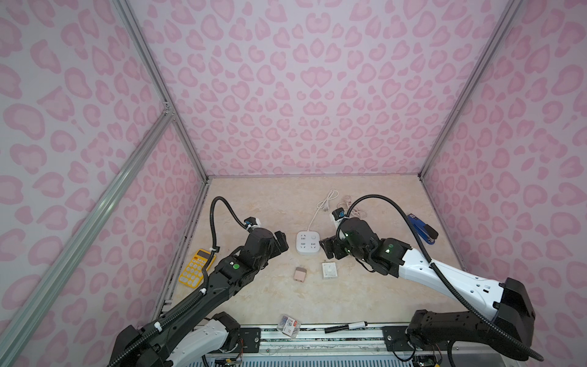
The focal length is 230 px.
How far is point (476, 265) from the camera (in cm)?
90.9
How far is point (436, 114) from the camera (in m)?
1.001
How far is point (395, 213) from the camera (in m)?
0.607
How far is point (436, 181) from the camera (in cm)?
115.8
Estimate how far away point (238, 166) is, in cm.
122.1
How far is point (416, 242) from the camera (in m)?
0.544
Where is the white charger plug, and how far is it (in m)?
(330, 269), 0.876 m
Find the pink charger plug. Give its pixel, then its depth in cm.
(300, 272), 88.1 cm
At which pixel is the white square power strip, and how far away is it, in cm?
(308, 242), 95.1 cm
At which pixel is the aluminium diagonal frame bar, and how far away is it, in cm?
(166, 114), 91.4 cm
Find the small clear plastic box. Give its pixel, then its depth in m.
(289, 326), 0.755 m
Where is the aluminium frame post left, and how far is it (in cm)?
(169, 109), 92.7 cm
